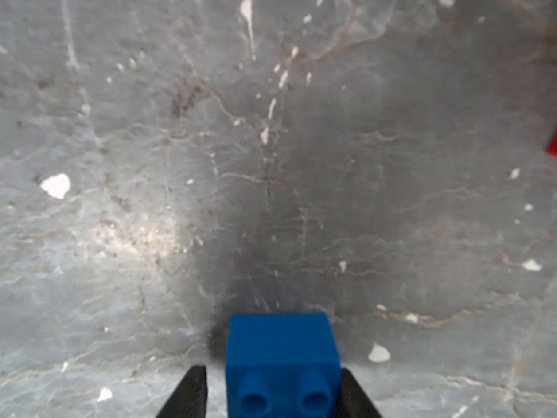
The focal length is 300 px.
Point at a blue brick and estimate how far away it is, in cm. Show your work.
Location: (282, 365)
Edges: (227, 387), (338, 385)
Apparent size = sqrt((338 - 227)^2 + (387 - 385)^2) = 111 px
Physical size ≈ 3.1 cm
Depth = focal length * physical size / apparent size = 300 * 3.1 / 111 = 8.4 cm
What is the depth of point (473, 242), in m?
0.09
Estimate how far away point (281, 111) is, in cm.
7.7
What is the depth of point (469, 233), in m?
0.09
